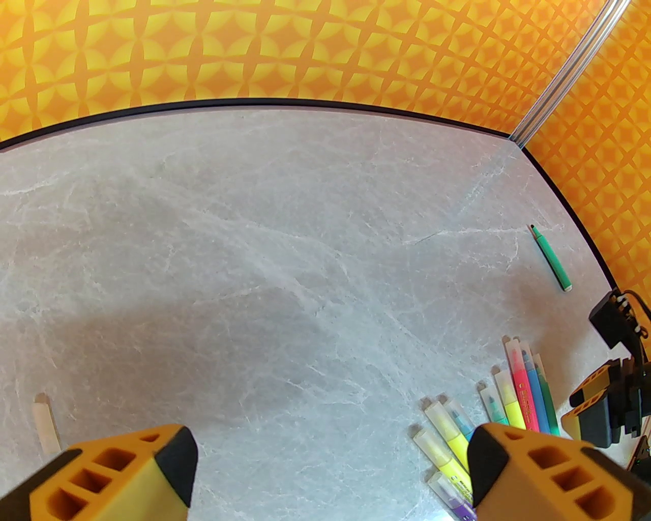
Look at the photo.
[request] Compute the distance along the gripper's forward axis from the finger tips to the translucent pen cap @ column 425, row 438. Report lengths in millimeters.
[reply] About 88 millimeters
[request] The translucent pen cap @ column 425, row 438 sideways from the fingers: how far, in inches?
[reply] Right by 3.5 inches
